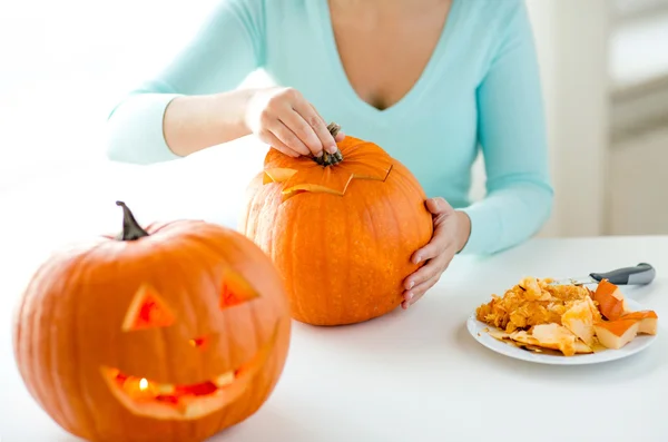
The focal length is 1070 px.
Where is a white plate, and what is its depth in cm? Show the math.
Position in the image: (560, 360)
Opposite edges: (475, 340), (647, 346)
Size in the image = √((647 − 475)² + (346 − 340)²) = 172 px
True size ≈ 21.6 cm
Depth = focal length × true size ÷ size in the image = 1070 × 21.6 ÷ 172 = 134.4 cm
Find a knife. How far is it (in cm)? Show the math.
Position in the image: (616, 276)
Opposite edges: (550, 283), (656, 273)
Size in the image = √((656 − 550)² + (283 − 273)²) = 106 px
True size ≈ 15.7 cm
Depth = focal length × true size ÷ size in the image = 1070 × 15.7 ÷ 106 = 158.5 cm
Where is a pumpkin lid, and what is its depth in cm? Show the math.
Position in the image: (328, 167)
Opposite edges: (264, 176), (391, 158)
Size in the image = √((391 − 264)² + (176 − 158)²) = 128 px
True size ≈ 17.8 cm
Depth = focal length × true size ÷ size in the image = 1070 × 17.8 ÷ 128 = 148.8 cm
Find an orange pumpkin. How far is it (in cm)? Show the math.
Position in the image: (340, 229)
Opposite edges: (275, 149), (391, 310)
Size in the image = √((391 − 275)² + (310 − 149)²) = 198 px
True size ≈ 26.7 cm
Depth = focal length × true size ÷ size in the image = 1070 × 26.7 ÷ 198 = 144.3 cm
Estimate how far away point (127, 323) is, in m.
1.14
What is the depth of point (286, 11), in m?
2.09
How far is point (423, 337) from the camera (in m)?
1.45
